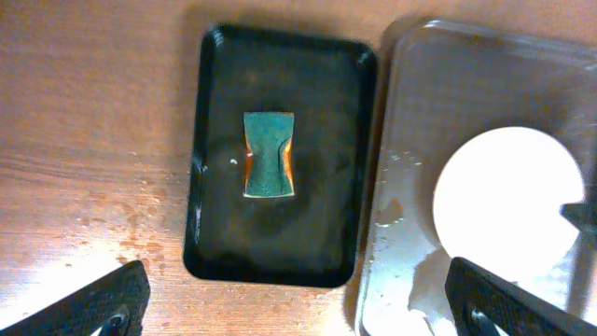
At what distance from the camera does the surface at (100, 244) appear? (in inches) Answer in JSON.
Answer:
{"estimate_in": 13.8}
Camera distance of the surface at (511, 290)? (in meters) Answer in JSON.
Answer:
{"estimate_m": 0.073}
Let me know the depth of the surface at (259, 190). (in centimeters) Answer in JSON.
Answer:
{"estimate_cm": 33.5}
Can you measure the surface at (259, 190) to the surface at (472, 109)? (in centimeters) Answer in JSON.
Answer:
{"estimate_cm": 28.3}
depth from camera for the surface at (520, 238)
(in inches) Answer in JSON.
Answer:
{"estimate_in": 15.4}
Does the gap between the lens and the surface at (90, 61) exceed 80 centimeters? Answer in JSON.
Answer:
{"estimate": false}
